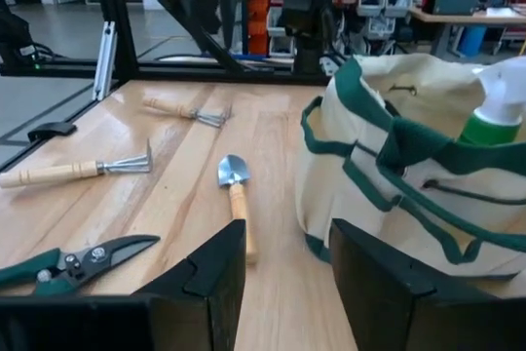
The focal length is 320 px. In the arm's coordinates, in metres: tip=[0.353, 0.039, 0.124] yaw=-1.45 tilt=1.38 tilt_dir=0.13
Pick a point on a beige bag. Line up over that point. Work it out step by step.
Beige bag: at (459, 201)
Spot straight below the gripper: below the image
Gap right in the image: about 0.095 m
Gap up in the image: about 0.051 m
Image right, in the arm's axes = (cos(yaw), sin(yaw)) = (cos(-1.45), sin(-1.45)) = (0.121, -0.993)
Image up, in the arm's axes = (-sin(yaw), cos(yaw)) = (0.993, 0.121)
Move = gap right * image right + gap up * image up = 0.095 * (0.121, -0.993) + 0.051 * (0.993, 0.121) = (0.062, -0.088) m
New position = tip + move = (0.353, 0.039) + (0.062, -0.088) = (0.415, -0.049) m
Distance to move = sqrt(0.062^2 + (-0.088)^2) = 0.108 m
Lined up already (within 0.02 m)? 0.108 >= 0.02, so no
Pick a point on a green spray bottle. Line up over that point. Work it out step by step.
Green spray bottle: at (523, 81)
Spot straight below the gripper: below the image
Gap right in the image: about 0.145 m
Gap up in the image: about 0.102 m
Image right, in the arm's axes = (cos(yaw), sin(yaw)) = (cos(-1.45), sin(-1.45)) = (0.121, -0.993)
Image up, in the arm's axes = (-sin(yaw), cos(yaw)) = (0.993, 0.121)
Move = gap right * image right + gap up * image up = 0.145 * (0.121, -0.993) + 0.102 * (0.993, 0.121) = (0.119, -0.132) m
New position = tip + move = (0.353, 0.039) + (0.119, -0.132) = (0.472, -0.093) m
Distance to move = sqrt(0.119^2 + (-0.132)^2) = 0.178 m
Lined up already (within 0.02 m)? 0.178 >= 0.02, so no
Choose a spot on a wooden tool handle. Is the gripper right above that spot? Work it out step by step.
Wooden tool handle: at (80, 170)
Spot straight below the gripper: below the image
Gap right in the image: about -0.207 m
Gap up in the image: about 0.212 m
Image right, in the arm's axes = (cos(yaw), sin(yaw)) = (cos(-1.45), sin(-1.45)) = (0.121, -0.993)
Image up, in the arm's axes = (-sin(yaw), cos(yaw)) = (0.993, 0.121)
Move = gap right * image right + gap up * image up = -0.207 * (0.121, -0.993) + 0.212 * (0.993, 0.121) = (0.185, 0.231) m
New position = tip + move = (0.353, 0.039) + (0.185, 0.231) = (0.538, 0.270) m
Distance to move = sqrt(0.185^2 + 0.231^2) = 0.296 m
Lined up (within 0.02 m)? 0.296 >= 0.02, so no
